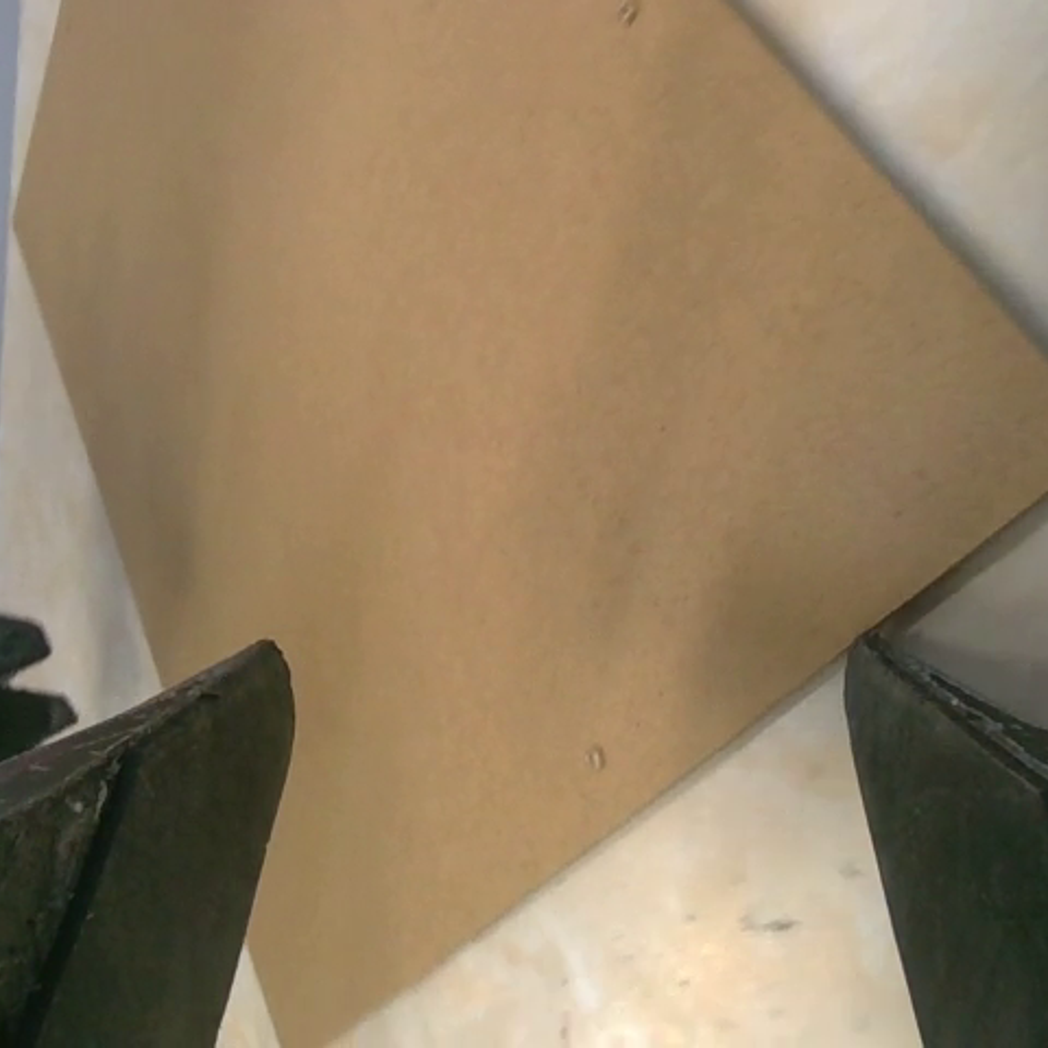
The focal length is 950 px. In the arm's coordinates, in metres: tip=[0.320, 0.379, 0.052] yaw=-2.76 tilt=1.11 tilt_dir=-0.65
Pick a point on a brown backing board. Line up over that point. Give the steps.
Brown backing board: pixel (564, 402)
Going straight down, the gripper lands at: (702, 644)
Error right in the image ~ -0.035 m
Error up in the image ~ 0.047 m
Image right, in the arm's axes = (cos(yaw), sin(yaw)) = (cos(-2.76), sin(-2.76)) = (-0.928, -0.372)
Image up, in the arm's axes = (-sin(yaw), cos(yaw)) = (0.372, -0.928)
Move = error right * image right + error up * image up = -0.035 * (-0.928, -0.372) + 0.047 * (0.372, -0.928) = (0.050, -0.031) m
New position = tip + move = (0.320, 0.379) + (0.050, -0.031) = (0.370, 0.348) m
Length of the move = sqrt(0.050**2 + (-0.031)**2) = 0.059 m
Lined up already (within 0.02 m)? 0.059 >= 0.02, so no
